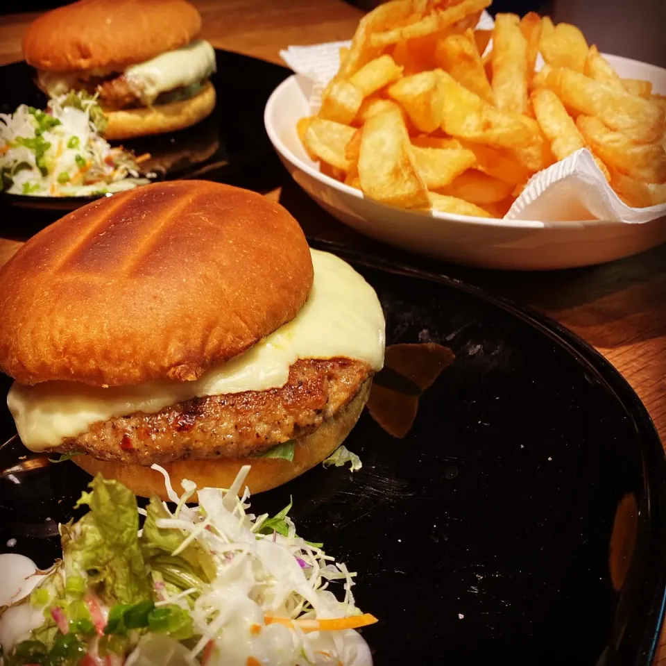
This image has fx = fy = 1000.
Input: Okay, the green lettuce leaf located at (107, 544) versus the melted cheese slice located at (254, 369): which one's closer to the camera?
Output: the green lettuce leaf
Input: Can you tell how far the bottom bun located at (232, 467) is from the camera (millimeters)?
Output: 308 mm
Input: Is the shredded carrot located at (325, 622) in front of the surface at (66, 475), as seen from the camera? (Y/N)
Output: Y
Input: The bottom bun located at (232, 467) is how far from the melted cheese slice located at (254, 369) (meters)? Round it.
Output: 0.03 m
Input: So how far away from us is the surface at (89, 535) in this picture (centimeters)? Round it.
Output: 26 cm
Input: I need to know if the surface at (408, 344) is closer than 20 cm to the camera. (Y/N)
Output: N
